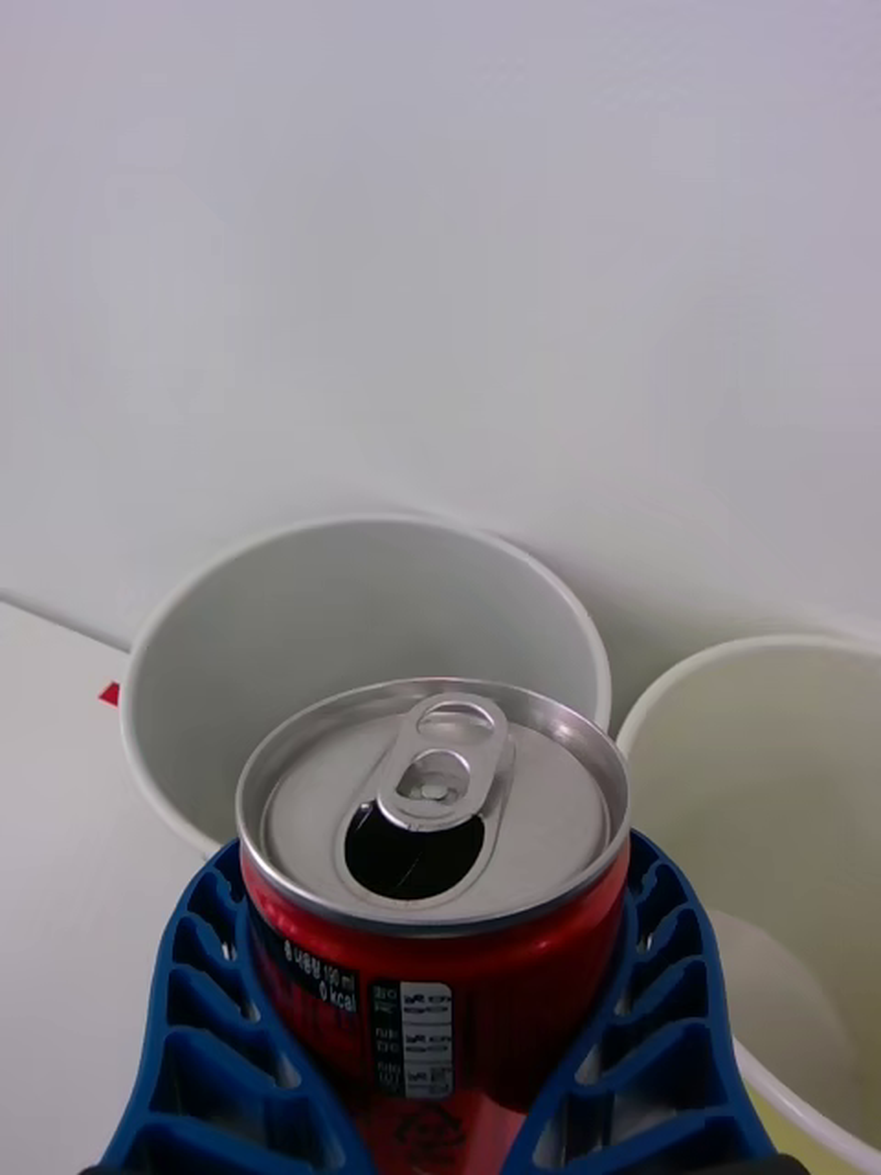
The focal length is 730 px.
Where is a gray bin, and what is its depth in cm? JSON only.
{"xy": [312, 643], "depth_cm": 40.7}
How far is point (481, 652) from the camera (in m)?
0.399
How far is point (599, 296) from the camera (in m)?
0.292
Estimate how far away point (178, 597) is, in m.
0.355
